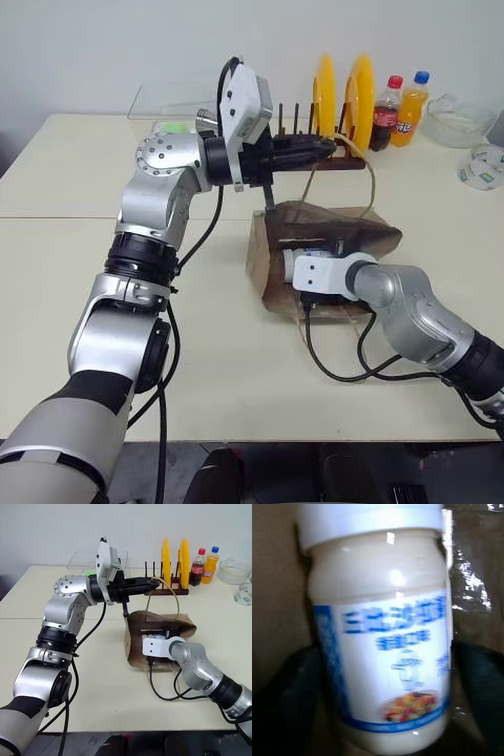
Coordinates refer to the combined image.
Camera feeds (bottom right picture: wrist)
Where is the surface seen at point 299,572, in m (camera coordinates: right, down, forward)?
(-0.036, -0.026, 0.092)

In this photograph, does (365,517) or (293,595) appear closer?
(365,517)

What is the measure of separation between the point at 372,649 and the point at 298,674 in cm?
2.6

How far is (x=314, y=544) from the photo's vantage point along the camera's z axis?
0.239 feet

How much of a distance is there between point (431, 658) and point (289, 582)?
0.221 ft

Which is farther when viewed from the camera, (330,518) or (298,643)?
(298,643)

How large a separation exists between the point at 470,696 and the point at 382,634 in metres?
0.043

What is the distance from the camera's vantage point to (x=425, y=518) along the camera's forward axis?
6.7 centimetres

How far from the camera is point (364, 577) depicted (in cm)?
6.8

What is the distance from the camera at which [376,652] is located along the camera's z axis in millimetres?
72

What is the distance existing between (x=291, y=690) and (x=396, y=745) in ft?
0.148

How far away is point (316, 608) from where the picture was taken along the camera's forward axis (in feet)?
0.265

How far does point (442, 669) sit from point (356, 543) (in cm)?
5.6

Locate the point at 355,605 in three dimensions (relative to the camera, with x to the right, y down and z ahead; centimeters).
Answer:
(-0.8, -0.8, 7.1)

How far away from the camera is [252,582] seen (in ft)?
0.261

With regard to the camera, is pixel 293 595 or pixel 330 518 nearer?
pixel 330 518

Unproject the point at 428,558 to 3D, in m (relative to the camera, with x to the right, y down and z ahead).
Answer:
(0.017, -0.024, 0.071)

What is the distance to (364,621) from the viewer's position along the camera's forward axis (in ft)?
0.235

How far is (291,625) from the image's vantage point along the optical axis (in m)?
0.091

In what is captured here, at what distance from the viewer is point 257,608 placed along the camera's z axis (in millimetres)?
81

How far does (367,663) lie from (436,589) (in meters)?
0.037
